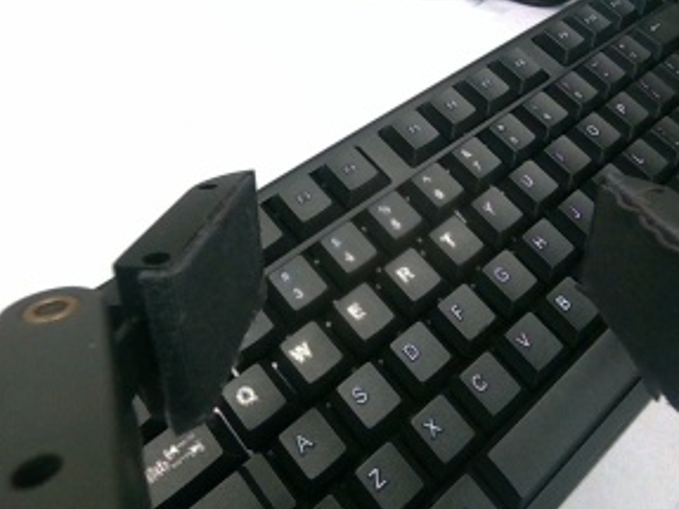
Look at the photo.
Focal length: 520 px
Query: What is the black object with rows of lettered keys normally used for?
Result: It is used for typing text and commands into a computer.
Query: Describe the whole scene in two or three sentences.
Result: A black computer keyboard lies at an angle on a white surface. Two dark gripper fingers reach into view from the left and right, above the keys. The keys have light-coloured letters and symbols printed on them.
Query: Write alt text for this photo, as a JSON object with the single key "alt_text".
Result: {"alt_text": "Two dark gripper fingers over a black computer keyboard on a white surface"}
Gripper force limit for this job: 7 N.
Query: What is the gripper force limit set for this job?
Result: 7 N
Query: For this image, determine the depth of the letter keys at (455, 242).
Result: About 6.2 inches
